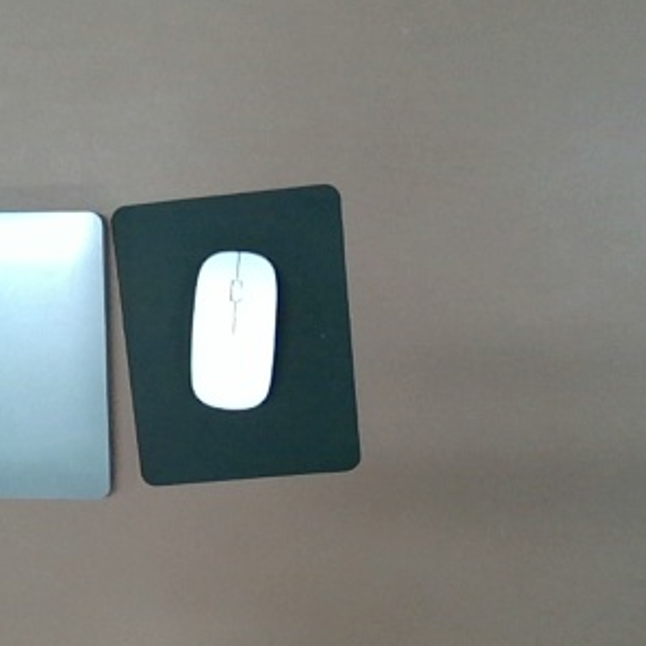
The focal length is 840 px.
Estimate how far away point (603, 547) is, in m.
0.623
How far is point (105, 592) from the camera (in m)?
0.653
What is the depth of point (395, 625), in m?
0.643
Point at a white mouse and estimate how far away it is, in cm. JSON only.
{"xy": [237, 285], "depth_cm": 58.9}
